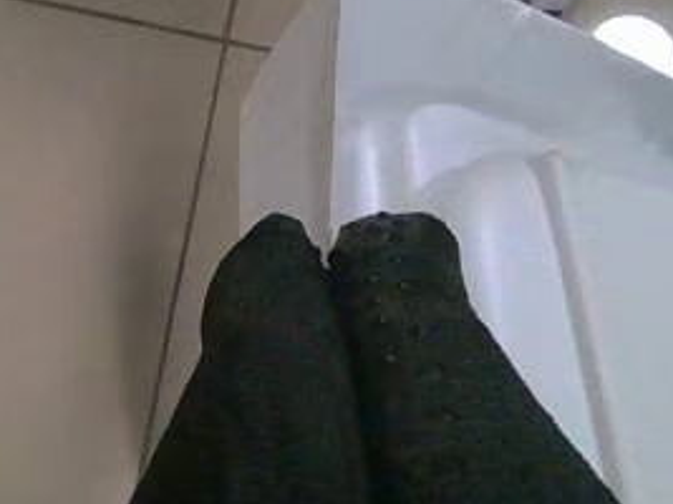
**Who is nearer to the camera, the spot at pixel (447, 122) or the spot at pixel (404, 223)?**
the spot at pixel (404, 223)

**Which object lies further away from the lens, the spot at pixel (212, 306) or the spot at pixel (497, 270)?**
the spot at pixel (497, 270)

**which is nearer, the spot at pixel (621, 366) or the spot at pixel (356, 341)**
the spot at pixel (356, 341)

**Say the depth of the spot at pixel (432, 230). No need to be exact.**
0.09 m

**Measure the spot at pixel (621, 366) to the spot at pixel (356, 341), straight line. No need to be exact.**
0.08 m

